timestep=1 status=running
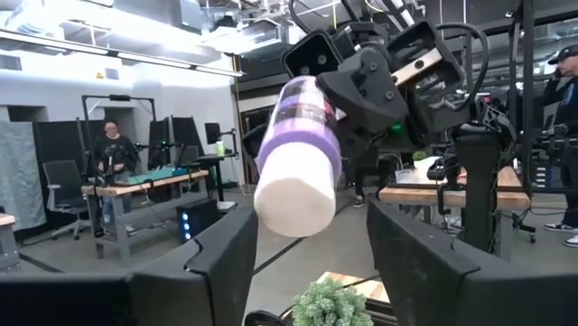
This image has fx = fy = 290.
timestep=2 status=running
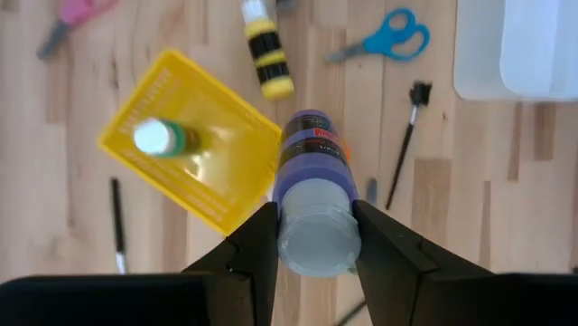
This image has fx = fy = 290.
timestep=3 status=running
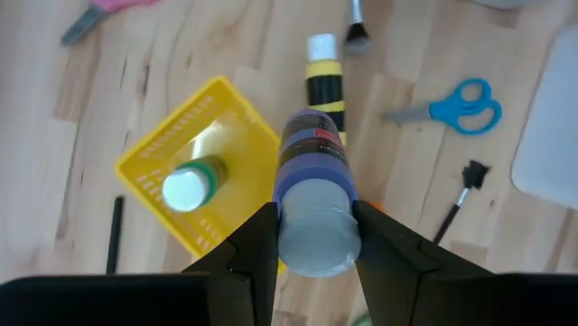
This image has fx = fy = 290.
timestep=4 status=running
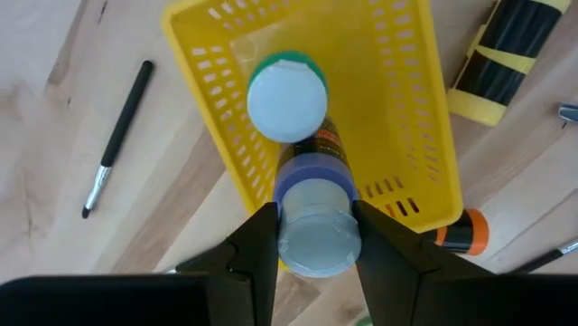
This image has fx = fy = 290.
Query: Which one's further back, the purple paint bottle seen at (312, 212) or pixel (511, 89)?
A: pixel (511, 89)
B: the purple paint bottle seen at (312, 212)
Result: A
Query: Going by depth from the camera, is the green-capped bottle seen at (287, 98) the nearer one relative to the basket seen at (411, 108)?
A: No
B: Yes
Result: B
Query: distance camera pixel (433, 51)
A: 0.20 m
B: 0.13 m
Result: B
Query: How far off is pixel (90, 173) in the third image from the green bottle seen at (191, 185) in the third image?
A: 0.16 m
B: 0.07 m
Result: A
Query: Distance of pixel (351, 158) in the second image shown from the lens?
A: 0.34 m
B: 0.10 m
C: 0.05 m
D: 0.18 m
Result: A
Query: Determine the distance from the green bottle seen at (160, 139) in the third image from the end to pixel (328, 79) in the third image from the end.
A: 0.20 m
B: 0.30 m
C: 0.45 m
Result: A
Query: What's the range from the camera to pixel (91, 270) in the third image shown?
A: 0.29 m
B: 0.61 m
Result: A
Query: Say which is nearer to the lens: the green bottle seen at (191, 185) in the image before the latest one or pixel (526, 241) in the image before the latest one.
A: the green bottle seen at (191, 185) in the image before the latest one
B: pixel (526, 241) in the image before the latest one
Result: A
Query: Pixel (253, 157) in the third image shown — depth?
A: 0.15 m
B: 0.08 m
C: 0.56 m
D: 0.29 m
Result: D
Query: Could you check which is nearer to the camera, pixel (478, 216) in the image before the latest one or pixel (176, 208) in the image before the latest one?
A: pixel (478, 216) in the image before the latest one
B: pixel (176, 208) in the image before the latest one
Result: B
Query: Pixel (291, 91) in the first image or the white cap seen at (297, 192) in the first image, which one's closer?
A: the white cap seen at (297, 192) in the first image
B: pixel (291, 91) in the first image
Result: A
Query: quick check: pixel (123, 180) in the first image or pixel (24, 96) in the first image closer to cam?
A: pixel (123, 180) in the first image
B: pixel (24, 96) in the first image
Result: A
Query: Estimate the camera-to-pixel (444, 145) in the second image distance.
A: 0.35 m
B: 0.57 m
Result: A
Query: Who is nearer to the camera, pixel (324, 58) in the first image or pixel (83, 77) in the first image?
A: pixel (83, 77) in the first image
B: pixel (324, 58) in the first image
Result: B
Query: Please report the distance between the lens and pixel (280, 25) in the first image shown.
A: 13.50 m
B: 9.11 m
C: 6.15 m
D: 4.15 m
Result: D
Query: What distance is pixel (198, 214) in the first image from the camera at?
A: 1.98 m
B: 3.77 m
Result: B
